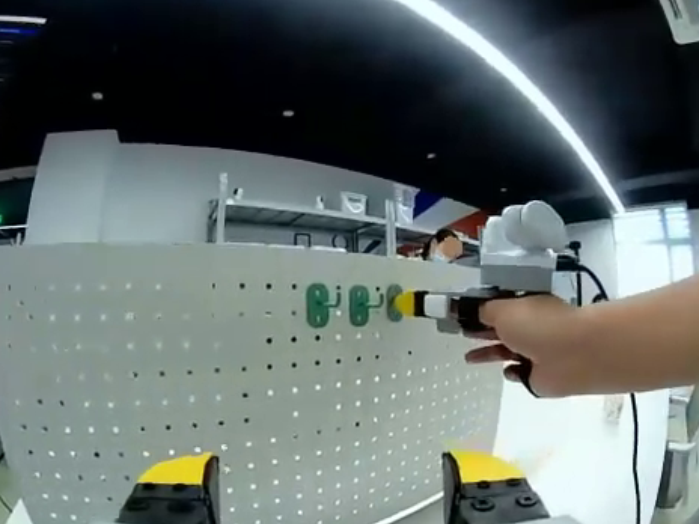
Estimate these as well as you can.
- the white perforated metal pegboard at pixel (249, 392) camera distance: 27 cm
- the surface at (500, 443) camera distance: 57 cm
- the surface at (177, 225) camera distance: 246 cm
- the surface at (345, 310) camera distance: 34 cm
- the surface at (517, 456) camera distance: 50 cm
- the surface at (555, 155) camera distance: 317 cm
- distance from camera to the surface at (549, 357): 20 cm
